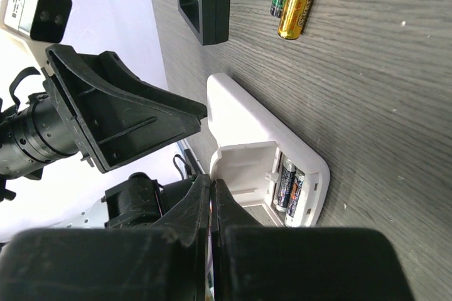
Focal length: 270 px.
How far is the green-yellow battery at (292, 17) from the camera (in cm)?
11.9
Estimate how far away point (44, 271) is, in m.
0.03
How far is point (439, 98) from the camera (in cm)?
7.4
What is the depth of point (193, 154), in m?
0.50
